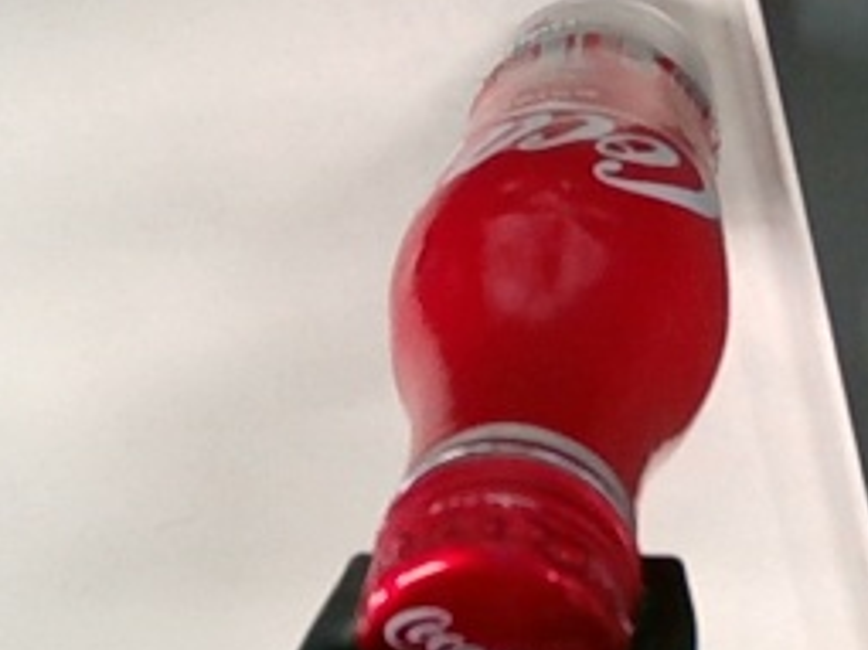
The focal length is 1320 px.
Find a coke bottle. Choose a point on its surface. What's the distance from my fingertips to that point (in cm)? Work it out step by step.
Where the fingertips would meet: at (496, 632), depth ~ 15.5 cm
Coke bottle: at (563, 301), depth ~ 15.6 cm
Forward = object depth - fingertip depth = 15.6 - 15.5 = 0.1 cm
Right of the fingertips ~ 0.8 cm
Down from the fingertips ~ -3.9 cm
Distance = sqrt(forward**2 + right**2 + down**2) = sqrt(0.1**2 + 0.8**2 + (-3.9)**2) = 4.0 cm
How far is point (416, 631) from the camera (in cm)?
12.2
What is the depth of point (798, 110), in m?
0.30
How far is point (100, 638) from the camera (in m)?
0.36
